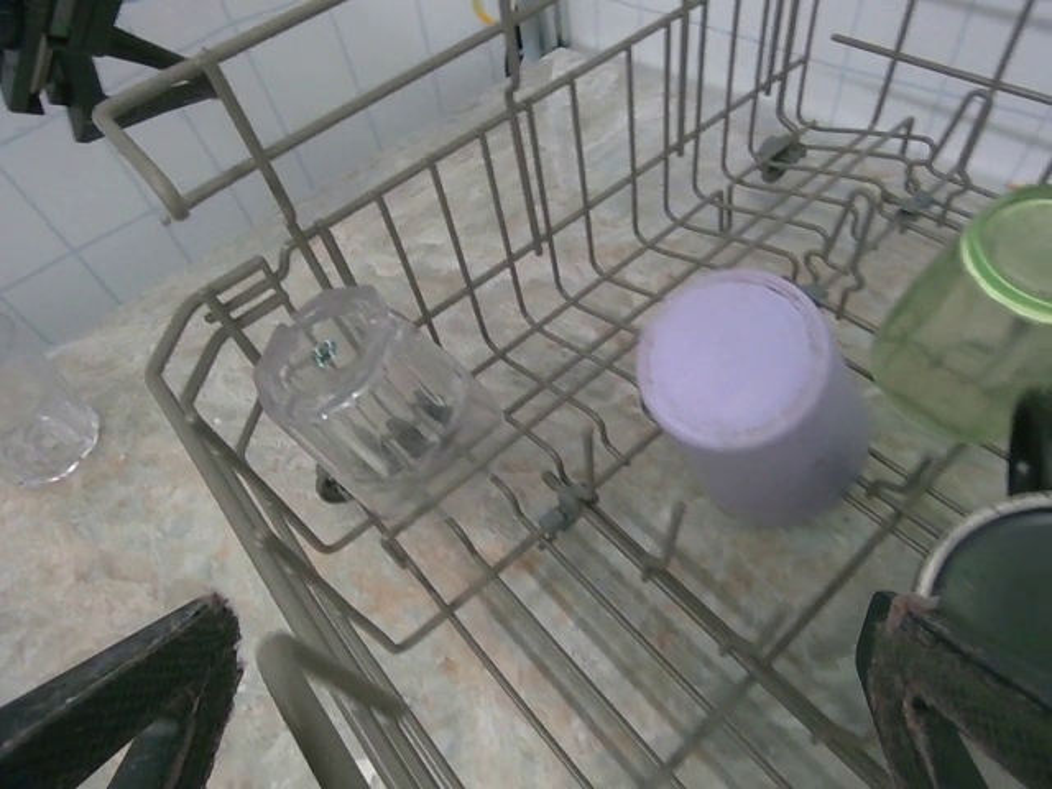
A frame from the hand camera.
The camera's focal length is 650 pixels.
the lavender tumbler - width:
0.055 meters
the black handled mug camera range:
0.185 meters
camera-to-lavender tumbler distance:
0.198 meters
